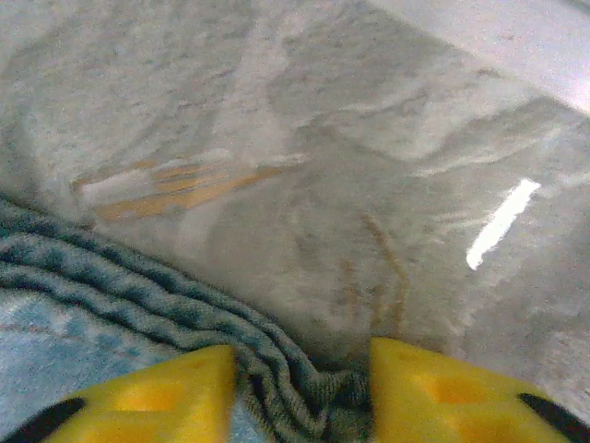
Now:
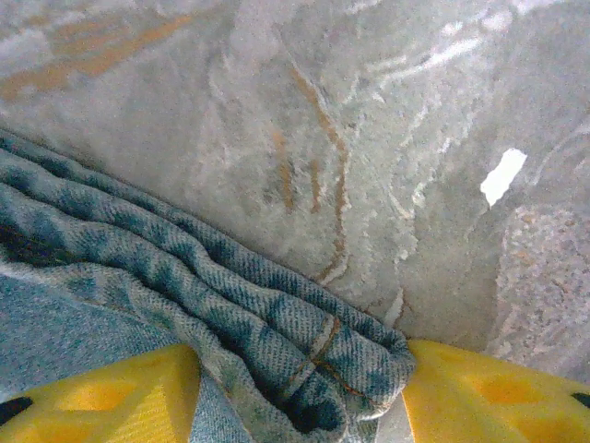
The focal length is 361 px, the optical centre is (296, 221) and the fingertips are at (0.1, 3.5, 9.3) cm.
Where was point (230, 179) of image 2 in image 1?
[300, 295]
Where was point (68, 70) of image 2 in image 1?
[165, 202]
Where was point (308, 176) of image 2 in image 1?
[371, 297]
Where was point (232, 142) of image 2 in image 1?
[306, 267]
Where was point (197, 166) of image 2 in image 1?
[272, 283]
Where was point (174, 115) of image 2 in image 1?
[256, 241]
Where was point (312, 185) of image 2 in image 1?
[374, 305]
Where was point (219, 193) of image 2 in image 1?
[290, 305]
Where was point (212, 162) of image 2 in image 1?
[286, 281]
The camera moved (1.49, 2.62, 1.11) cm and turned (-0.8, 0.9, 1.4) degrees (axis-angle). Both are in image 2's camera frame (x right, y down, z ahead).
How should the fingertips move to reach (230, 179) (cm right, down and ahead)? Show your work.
In image 1: (300, 295)
Lens distortion: small
Without the rotation = (300, 295) rotated by (0.8, -0.9, -1.4) degrees = (296, 290)
Shift in y = 290 - 179 = 111 px
Pixels from centre = 290 - 221 = 69 px
Depth = (focal length × move down - pixels from centre × move ahead) / shift = (361 × 2.62 - 69 × 1.11) / 111 = (945.82 - 76.59) / 111 = 869.23 / 111 = 7.8 cm
Right of the camera = (x - centre x) × depth / focal length = (230 - 296) × 7.8 / 361 = -1.4 cm
Down from the camera = (y - centre y) × depth / focal length = (179 - 221) × 7.8 / 361 = -0.9 cm
Offset = (right, down, depth) - fingertips = (-1.4, -0.9, 7.8) - (0.1, 3.5, 9.3) = (-1.5, -4.4, -1.5) cm
Is that point where the fingertips would close? no
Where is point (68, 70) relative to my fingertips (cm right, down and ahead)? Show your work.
In image 1: (165, 202)
Lens distortion: small
Without the rotation = (165, 202) rotated by (0.8, -0.9, -1.4) degrees = (158, 200)
Shift in y = 200 - 70 = 130 px
Pixels from centre = 200 - 221 = -21 px
Depth = (focal length × move down - pixels from centre × move ahead) / shift = (361 × 2.62 - (-21) × 1.11) / 130 = (945.82 - (-23.31)) / 130 = 969.13 / 130 = 7.5 cm
Right of the camera = (x - centre x) × depth / focal length = (68 - 296) × 7.5 / 361 = -4.7 cm
Down from the camera = (y - centre y) × depth / focal length = (70 - 221) × 7.5 / 361 = -3.1 cm
Offset = (right, down, depth) - fingertips = (-4.7, -3.1, 7.5) - (0.1, 3.5, 9.3) = (-4.8, -6.6, -1.8) cm
Is that point where the fingertips would close? no
